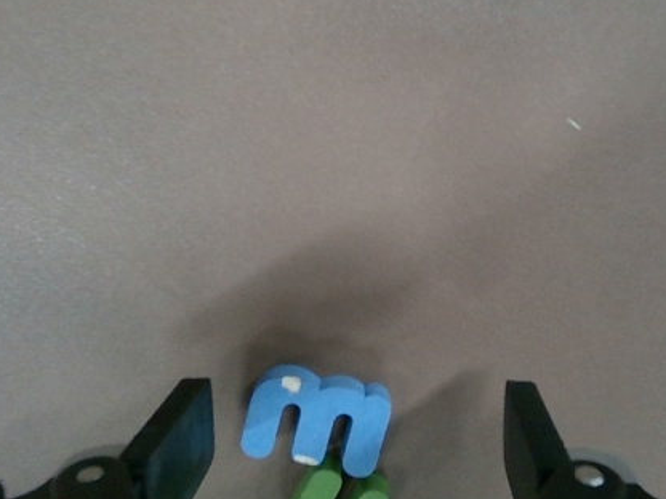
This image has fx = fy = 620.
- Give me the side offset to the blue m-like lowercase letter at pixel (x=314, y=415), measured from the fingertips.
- Left 1.1 cm
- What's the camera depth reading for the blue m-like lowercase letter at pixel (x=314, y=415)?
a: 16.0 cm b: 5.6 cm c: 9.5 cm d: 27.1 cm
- a: 16.0 cm
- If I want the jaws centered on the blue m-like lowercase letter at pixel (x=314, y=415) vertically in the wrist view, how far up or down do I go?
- Up 0.4 cm
